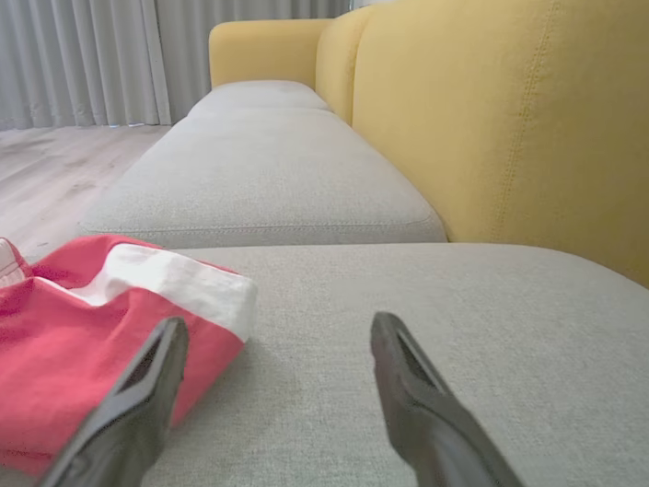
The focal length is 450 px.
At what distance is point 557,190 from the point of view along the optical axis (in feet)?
2.006

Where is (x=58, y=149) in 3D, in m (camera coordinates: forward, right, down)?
(2.689, -1.629, -0.583)

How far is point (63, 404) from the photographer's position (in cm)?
18.2

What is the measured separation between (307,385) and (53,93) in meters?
3.886

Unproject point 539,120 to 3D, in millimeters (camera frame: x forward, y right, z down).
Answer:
(588, 255, -145)

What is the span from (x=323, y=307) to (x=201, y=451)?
15.8cm

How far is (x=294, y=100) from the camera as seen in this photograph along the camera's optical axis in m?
1.829

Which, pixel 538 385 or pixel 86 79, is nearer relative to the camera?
pixel 538 385

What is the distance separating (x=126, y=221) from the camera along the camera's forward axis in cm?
63.3

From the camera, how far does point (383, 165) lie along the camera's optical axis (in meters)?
0.911

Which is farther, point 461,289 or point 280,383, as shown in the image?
point 461,289

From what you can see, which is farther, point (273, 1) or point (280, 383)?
point (273, 1)

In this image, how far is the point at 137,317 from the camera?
20.6 cm

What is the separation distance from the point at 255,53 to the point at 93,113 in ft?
5.123

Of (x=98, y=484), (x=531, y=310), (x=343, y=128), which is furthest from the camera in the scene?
(x=343, y=128)

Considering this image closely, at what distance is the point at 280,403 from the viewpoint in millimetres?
249

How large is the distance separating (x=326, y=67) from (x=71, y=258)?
2.090 m

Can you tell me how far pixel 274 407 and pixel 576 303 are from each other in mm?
278

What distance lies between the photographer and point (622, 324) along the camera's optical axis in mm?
364

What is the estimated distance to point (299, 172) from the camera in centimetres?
81.4

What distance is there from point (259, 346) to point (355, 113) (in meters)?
1.377

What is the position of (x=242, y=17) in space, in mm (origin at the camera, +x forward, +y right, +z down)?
(3376, -593, -1607)

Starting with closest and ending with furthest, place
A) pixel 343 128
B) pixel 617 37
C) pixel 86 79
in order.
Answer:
pixel 617 37 < pixel 343 128 < pixel 86 79
